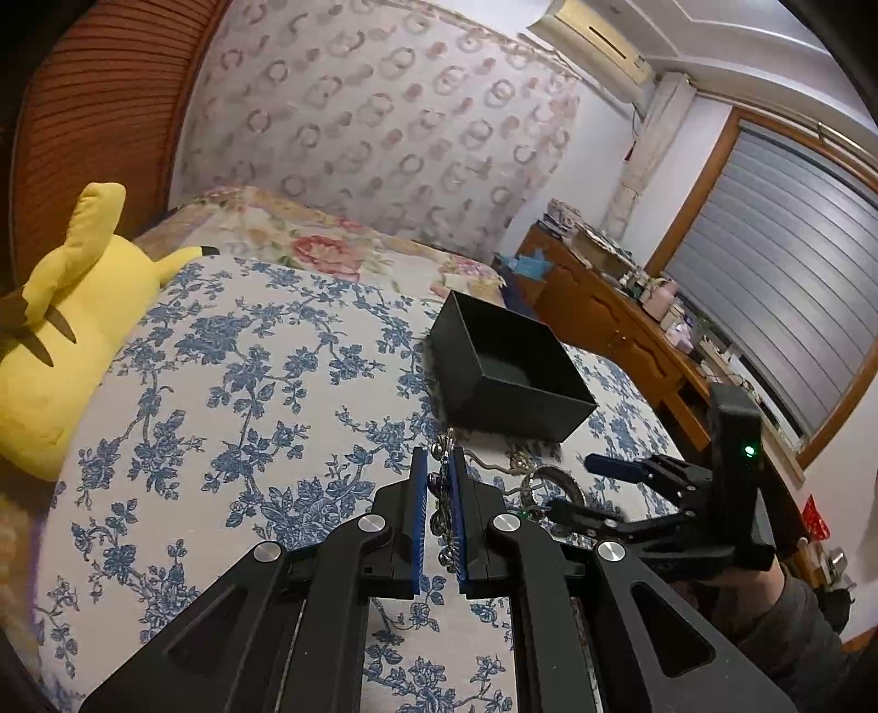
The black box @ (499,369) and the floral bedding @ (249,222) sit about 101.6 centimetres from each other.
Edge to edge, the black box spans 15.8 centimetres.
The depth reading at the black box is 36.5 centimetres.
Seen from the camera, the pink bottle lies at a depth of 148.5 centimetres.
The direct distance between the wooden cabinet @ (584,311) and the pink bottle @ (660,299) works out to 44.7 centimetres.
